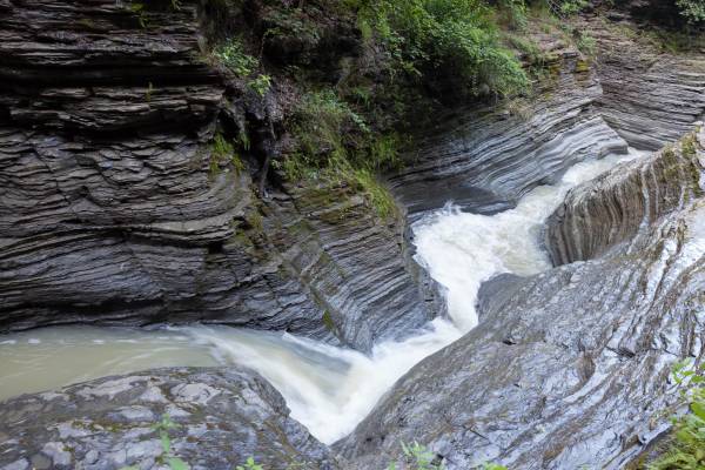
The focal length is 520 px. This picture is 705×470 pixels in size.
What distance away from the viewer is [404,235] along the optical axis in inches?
341

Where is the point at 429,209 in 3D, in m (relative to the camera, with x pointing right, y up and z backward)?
(1.52, 0.50, -10.32)

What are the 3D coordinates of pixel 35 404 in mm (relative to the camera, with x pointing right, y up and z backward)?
(-2270, -1217, -3740)

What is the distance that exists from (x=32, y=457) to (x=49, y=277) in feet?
8.17

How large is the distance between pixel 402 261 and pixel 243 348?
9.73 ft

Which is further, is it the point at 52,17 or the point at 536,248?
the point at 536,248

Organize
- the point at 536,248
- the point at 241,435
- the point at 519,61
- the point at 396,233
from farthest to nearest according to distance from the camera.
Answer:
1. the point at 519,61
2. the point at 536,248
3. the point at 396,233
4. the point at 241,435

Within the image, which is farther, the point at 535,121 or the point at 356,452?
the point at 535,121

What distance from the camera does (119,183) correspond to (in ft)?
17.5

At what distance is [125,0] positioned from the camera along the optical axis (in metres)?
5.03

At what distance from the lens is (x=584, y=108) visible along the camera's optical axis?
13.6 metres

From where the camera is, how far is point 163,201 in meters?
5.53

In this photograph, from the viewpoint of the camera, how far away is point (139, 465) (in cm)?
309

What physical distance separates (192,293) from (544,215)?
7.65m

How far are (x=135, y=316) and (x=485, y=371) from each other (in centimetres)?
373

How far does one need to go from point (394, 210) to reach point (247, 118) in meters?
2.96

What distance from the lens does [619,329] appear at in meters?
4.86

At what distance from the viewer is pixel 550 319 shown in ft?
18.3

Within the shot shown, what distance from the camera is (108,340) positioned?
17.5ft

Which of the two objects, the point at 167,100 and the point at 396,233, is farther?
the point at 396,233

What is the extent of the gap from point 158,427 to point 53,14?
3822 millimetres

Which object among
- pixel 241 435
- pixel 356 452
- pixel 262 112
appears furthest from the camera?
pixel 262 112

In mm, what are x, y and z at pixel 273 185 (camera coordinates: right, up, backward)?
(-1039, 654, -6836)
